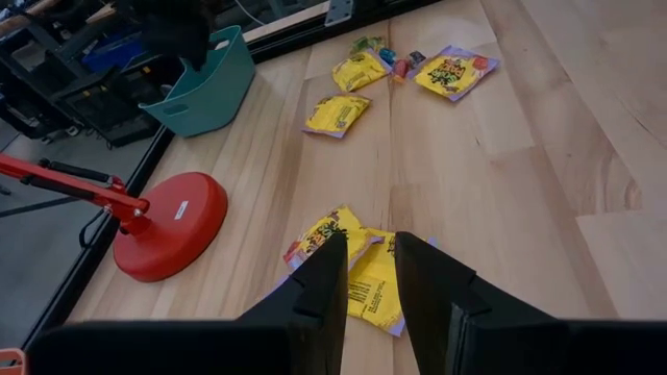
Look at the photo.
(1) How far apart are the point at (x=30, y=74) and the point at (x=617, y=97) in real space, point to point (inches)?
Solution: 161.2
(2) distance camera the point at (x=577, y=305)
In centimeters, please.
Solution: 21.4
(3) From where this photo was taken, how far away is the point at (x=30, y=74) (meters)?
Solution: 2.965
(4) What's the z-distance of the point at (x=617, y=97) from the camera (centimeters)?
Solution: 30.2
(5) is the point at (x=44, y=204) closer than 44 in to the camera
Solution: No.
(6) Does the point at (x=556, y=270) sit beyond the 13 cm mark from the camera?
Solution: Yes.
